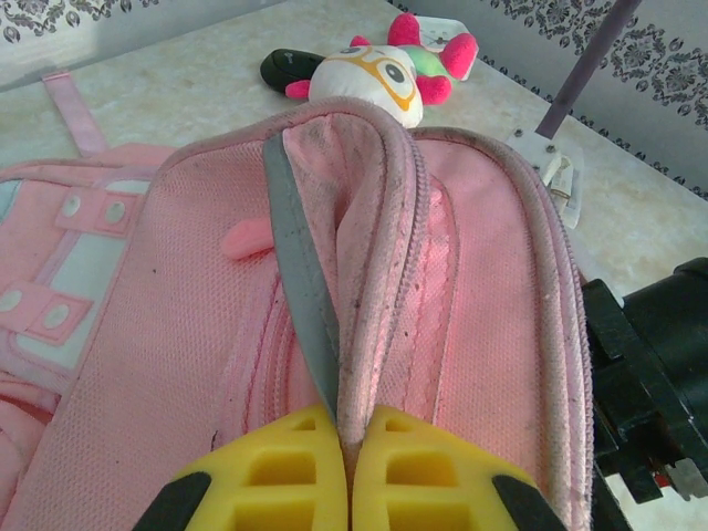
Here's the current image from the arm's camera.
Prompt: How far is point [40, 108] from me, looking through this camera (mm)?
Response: 425 mm.

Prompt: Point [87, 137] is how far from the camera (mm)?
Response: 415 mm.

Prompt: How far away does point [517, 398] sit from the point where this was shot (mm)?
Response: 94 mm.

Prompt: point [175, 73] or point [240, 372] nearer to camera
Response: Point [240, 372].

